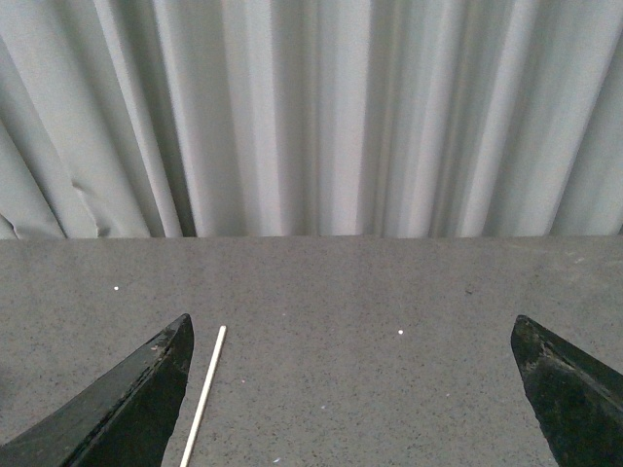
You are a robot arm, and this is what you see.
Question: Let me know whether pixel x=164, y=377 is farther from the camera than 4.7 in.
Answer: No.

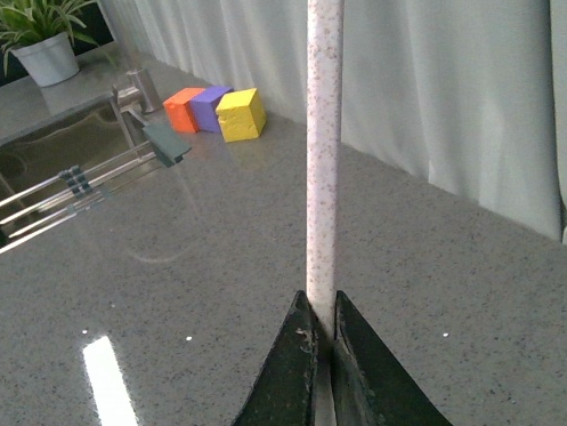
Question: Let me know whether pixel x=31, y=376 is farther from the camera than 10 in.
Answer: Yes.

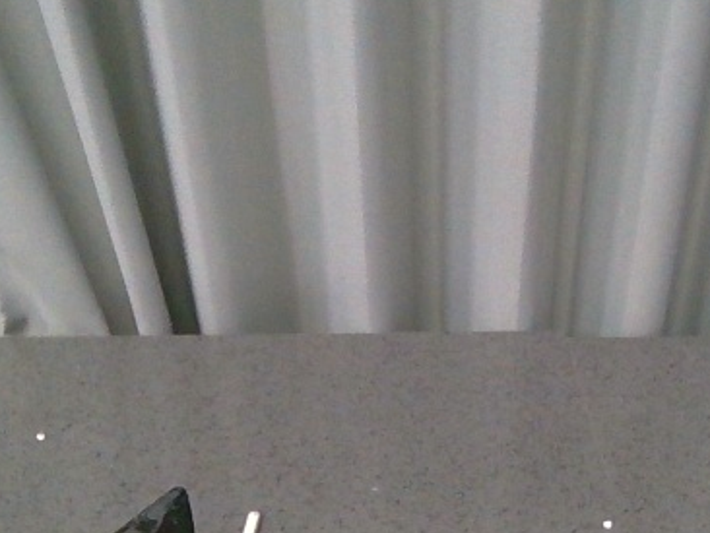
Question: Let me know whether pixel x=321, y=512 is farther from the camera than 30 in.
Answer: No.

